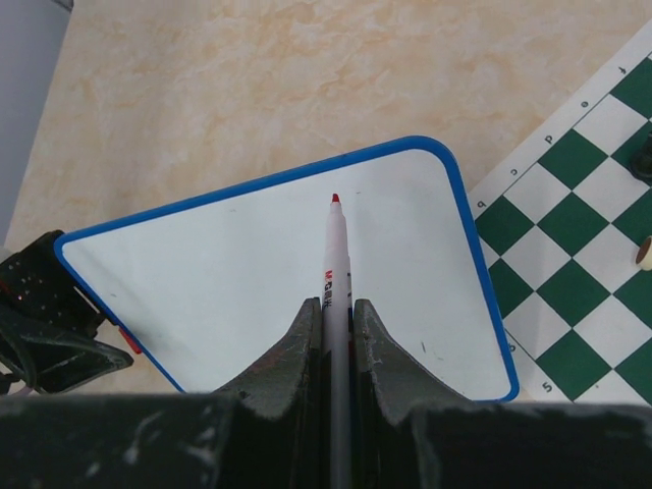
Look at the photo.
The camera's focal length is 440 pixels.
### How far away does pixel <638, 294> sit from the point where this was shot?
0.295m

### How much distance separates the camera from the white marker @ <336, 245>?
0.159m

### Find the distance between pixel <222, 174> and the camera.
0.508m

